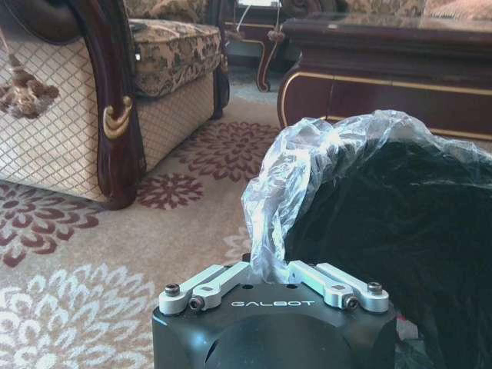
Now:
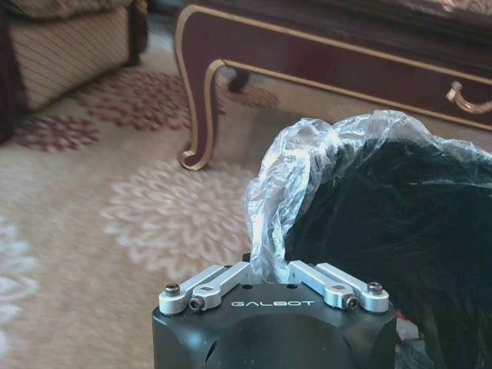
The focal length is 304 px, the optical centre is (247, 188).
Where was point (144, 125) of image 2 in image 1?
[239, 176]
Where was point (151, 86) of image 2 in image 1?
[236, 136]
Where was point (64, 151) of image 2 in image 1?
[177, 207]
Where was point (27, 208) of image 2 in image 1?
[158, 265]
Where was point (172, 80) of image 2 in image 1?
[254, 128]
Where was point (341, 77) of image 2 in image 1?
[451, 120]
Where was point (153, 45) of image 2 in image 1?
[230, 96]
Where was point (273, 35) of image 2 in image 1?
[376, 89]
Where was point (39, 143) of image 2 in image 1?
[156, 201]
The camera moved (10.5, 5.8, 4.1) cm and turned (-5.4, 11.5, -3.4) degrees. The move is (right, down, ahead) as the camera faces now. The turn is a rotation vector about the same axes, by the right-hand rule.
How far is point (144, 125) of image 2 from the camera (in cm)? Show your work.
Same point in image 1: (239, 176)
Lens distortion: small
Without the rotation = (239, 176) rotated by (5.4, -11.5, 3.4) degrees = (178, 144)
Disparity in x = 178 - 144 = 34 px
Pixels from centre = 178 - 247 = -69 px
Depth = (focal length * move right - pixels from centre * move ahead) / disparity = (304 * 10.5 - (-69) * 4.1) / 34 = (3192 - (-282.9)) / 34 = 3474.9 / 34 = 102.2 cm
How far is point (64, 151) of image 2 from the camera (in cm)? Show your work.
Same point in image 1: (177, 207)
Lens distortion: small
Without the rotation = (177, 207) rotated by (5.4, -11.5, 3.4) degrees = (109, 172)
Disparity in x = 109 - 64 = 45 px
Pixels from centre = 109 - 247 = -138 px
Depth = (focal length * move right - pixels from centre * move ahead) / disparity = (304 * 10.5 - (-138) * 4.1) / 45 = (3192 - (-565.8)) / 45 = 3757.8 / 45 = 83.5 cm
